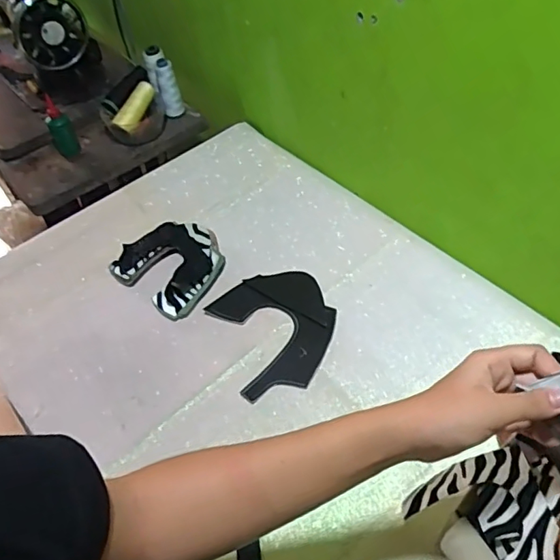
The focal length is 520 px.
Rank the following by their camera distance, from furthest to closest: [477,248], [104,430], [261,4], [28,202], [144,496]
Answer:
1. [261,4]
2. [28,202]
3. [477,248]
4. [104,430]
5. [144,496]

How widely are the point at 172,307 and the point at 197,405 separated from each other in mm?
158

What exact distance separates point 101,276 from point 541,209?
0.632 meters

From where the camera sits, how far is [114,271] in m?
0.805

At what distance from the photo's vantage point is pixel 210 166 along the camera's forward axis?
0.959 meters

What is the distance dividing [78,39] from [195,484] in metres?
0.965

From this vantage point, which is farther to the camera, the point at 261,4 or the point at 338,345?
the point at 261,4

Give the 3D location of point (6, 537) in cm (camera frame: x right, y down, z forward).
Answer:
(-12.2, 11.5, 23.4)

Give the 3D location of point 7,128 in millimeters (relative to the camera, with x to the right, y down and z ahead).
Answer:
(-549, -306, 1060)

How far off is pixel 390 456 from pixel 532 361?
0.118 meters

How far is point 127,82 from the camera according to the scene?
104.2cm

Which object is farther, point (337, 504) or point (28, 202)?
point (28, 202)

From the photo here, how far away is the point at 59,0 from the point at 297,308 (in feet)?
2.503

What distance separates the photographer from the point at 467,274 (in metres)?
0.757

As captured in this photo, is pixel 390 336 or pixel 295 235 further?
pixel 295 235

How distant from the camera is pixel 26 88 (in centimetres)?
115.6

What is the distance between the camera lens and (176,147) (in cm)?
107.7

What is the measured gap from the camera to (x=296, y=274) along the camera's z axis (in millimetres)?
789

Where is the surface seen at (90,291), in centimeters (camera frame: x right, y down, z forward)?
(-28.7, 1.8, 79.7)

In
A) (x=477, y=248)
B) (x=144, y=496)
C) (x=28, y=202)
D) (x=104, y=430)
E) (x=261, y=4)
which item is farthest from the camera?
(x=261, y=4)

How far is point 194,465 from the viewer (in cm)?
37.0

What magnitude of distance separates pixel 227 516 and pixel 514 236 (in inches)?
22.18

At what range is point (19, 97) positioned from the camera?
1.143m
